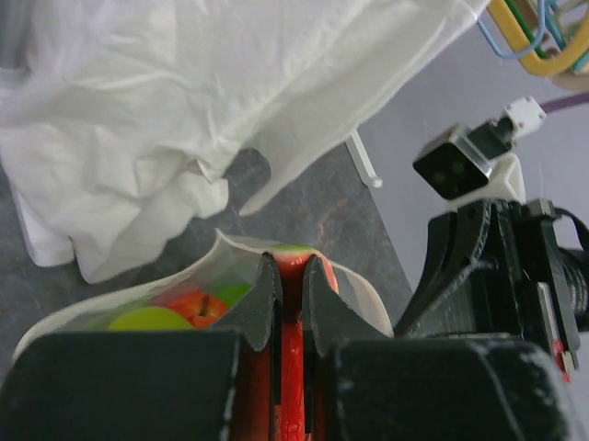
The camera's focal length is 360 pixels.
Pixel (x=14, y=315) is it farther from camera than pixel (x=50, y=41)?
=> yes
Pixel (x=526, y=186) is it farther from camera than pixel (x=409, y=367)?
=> yes
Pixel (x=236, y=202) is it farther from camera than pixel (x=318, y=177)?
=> no
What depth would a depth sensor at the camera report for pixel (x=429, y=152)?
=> 24.3 centimeters
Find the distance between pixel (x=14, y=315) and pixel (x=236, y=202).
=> 26.8 centimeters
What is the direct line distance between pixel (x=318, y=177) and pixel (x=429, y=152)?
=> 38.7 centimeters
